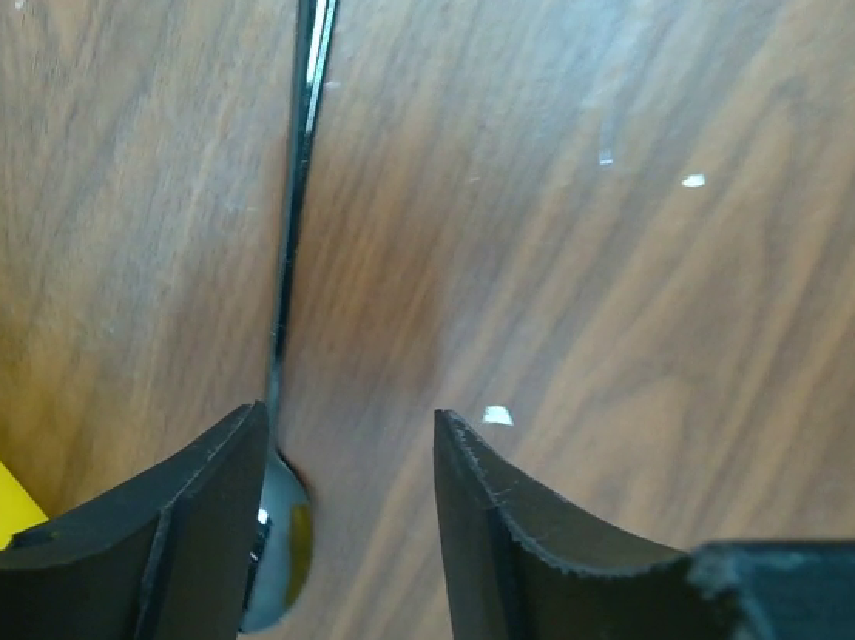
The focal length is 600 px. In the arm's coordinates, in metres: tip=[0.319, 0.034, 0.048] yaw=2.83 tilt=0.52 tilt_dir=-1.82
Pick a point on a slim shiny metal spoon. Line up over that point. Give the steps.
Slim shiny metal spoon: pixel (284, 540)
Spot straight below the gripper: (357, 364)
Gap right in the image: about -0.022 m
Gap up in the image: about -0.054 m
Image right, in the arm's axes = (cos(yaw), sin(yaw)) = (cos(2.83), sin(2.83)) = (-0.952, 0.307)
Image up, in the arm's axes = (-sin(yaw), cos(yaw)) = (-0.307, -0.952)
Move = gap right * image right + gap up * image up = -0.022 * (-0.952, 0.307) + (-0.054) * (-0.307, -0.952) = (0.038, 0.045) m
Goal = tip + move = (0.319, 0.034) + (0.038, 0.045) = (0.357, 0.079) m
Distance to move = sqrt(0.038^2 + 0.045^2) = 0.059 m
Already lined up (within 0.02 m)? 0.059 >= 0.02, so no
